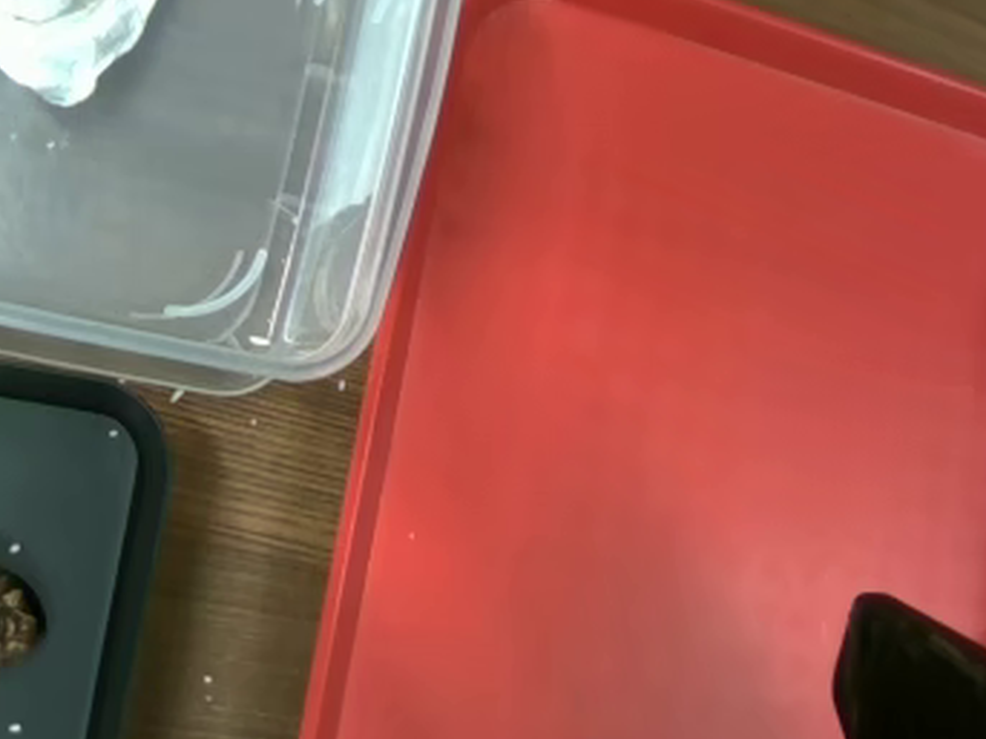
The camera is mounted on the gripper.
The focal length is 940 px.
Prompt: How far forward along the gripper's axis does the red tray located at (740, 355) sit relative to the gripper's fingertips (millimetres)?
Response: about 241 mm

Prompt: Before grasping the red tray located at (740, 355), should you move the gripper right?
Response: yes

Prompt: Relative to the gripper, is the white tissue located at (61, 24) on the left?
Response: yes

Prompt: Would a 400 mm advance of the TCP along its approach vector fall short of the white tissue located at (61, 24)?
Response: no

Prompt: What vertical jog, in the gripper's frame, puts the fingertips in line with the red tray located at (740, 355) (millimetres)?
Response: 98 mm down

